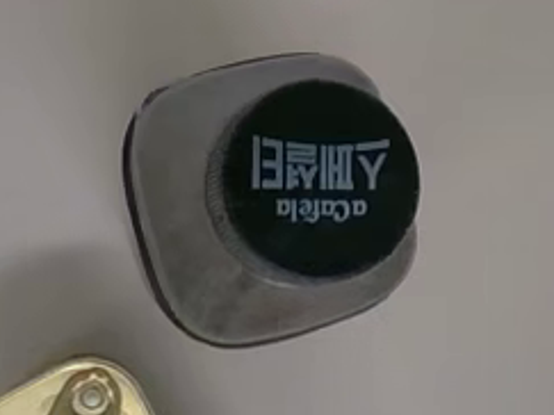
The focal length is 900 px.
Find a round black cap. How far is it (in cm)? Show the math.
Pixel: (315, 167)
Endpoints: (318, 80), (318, 277)
Size in pixels = 277 - 80 = 197 px
Actual size: about 3.7 cm
Distance from the camera = focal length * actual size / size in pixels = 900 * 3.7 / 197 = 16.9 cm
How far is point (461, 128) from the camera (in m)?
0.35
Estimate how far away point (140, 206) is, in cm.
20.7
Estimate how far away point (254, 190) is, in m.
0.17
